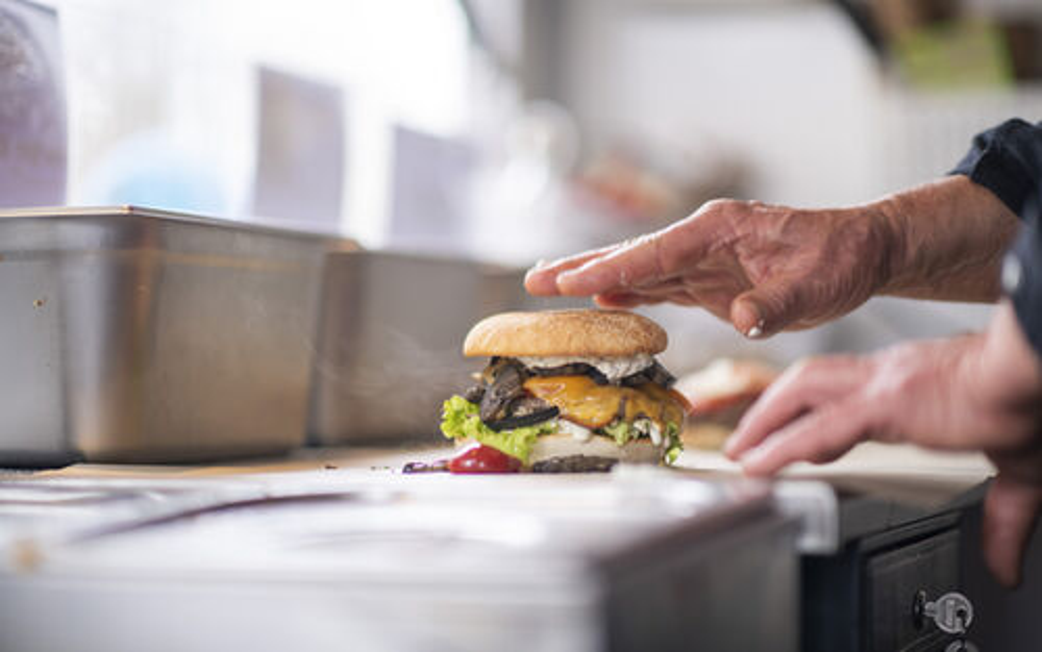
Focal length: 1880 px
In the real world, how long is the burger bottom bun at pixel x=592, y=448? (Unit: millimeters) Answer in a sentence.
I'd say 109 mm.

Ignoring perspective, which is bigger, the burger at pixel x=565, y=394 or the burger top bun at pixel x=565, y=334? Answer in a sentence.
I think the burger.

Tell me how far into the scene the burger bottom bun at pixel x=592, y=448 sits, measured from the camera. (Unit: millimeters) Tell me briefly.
Approximately 1000 mm.

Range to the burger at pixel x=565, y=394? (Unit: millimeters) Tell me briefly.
1004 mm or so.

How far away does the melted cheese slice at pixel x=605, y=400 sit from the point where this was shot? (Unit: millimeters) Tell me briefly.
1001 mm.

